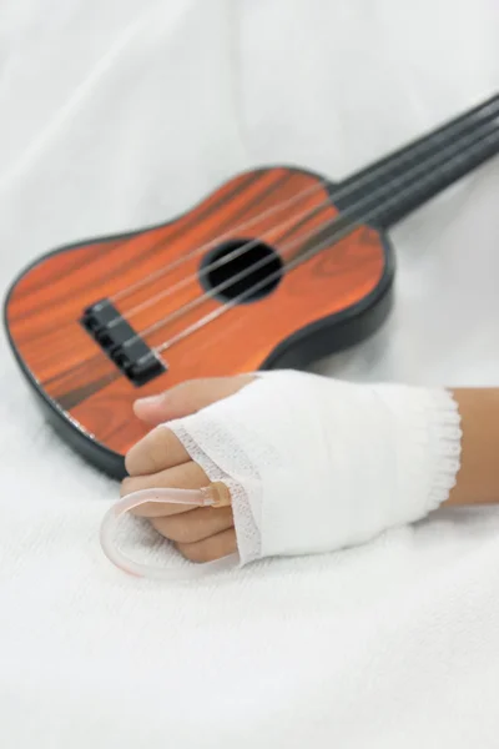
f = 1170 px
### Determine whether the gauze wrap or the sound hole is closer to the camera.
The gauze wrap, I think.

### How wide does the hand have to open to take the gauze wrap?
Just about 6.5cm.

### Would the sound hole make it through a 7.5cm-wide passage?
Yes

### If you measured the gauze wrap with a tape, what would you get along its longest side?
I'd guess 9.8cm.

